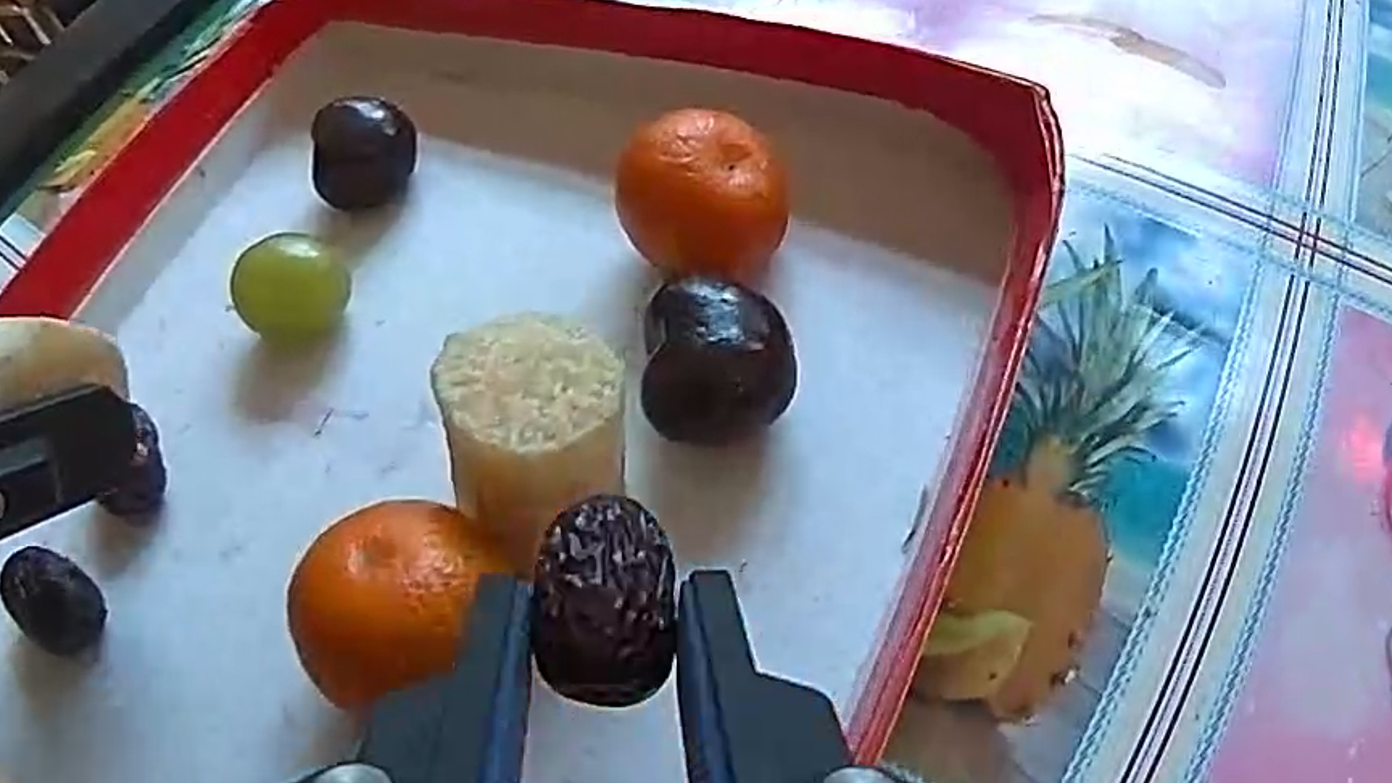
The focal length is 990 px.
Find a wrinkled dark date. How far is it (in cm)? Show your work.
Pixel: (600, 600)
Edge pixels: (604, 493), (604, 708)
Span in pixels = 708 - 493 = 215 px
Physical span ≈ 2.7 cm
Distance from the camera = focal length * physical span / span in pixels = 990 * 2.7 / 215 = 12.4 cm
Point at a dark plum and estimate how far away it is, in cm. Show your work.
Pixel: (716, 361)
Edge pixels: (718, 281), (718, 443)
Span in pixels = 443 - 281 = 162 px
Physical span ≈ 2.7 cm
Distance from the camera = focal length * physical span / span in pixels = 990 * 2.7 / 162 = 16.5 cm
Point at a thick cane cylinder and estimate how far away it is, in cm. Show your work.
Pixel: (527, 413)
Edge pixels: (449, 462), (626, 419)
Span in pixels = sqrt((626 - 449)^2 + (462 - 419)^2) = 182 px
Physical span ≈ 2.7 cm
Distance from the camera = focal length * physical span / span in pixels = 990 * 2.7 / 182 = 14.7 cm
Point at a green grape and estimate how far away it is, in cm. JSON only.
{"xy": [289, 290], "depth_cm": 19.5}
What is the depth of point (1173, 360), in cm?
16.6
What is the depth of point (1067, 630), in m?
0.144
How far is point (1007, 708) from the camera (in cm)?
14.0
